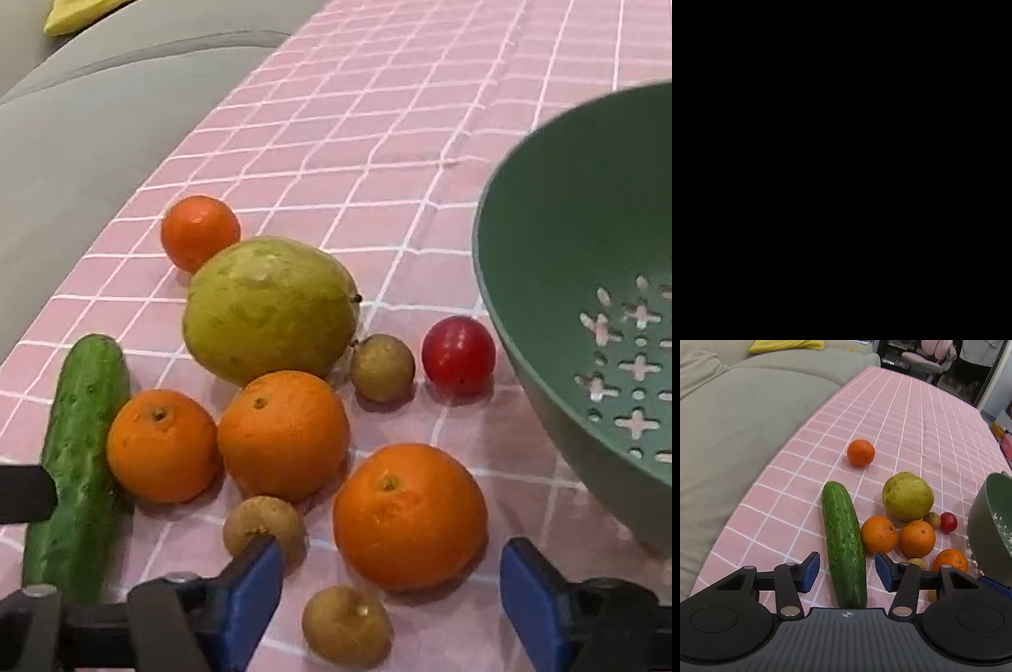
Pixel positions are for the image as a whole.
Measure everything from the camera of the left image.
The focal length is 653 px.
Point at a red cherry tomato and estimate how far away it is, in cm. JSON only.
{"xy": [459, 354], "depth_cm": 23.4}
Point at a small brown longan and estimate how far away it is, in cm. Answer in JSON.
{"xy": [347, 626], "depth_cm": 17.8}
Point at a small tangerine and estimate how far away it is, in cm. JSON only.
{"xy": [199, 231], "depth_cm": 31.5}
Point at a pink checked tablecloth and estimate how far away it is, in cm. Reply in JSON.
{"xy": [575, 30], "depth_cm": 45.0}
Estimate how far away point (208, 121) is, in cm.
49.1
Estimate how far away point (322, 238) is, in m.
0.334
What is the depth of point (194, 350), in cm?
24.4
